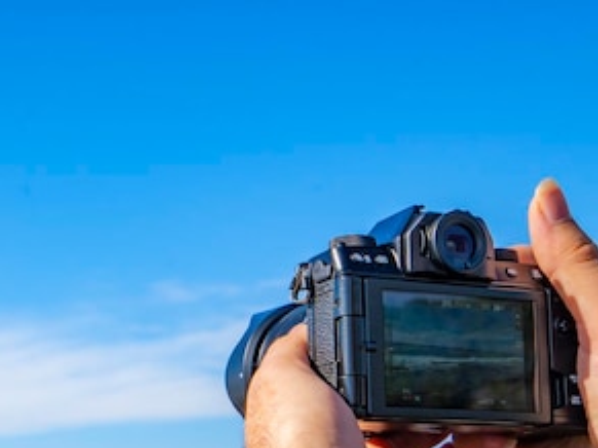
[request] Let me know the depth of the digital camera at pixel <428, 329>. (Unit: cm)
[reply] 79.3 centimeters
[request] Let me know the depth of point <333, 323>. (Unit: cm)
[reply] 77.1 centimeters
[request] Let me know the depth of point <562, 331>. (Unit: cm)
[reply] 79.1 centimeters
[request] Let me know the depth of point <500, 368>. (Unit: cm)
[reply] 80.3 centimeters
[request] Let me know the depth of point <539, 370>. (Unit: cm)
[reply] 78.4 centimeters
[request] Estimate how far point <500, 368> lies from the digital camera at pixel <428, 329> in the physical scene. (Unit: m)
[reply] 0.042 meters
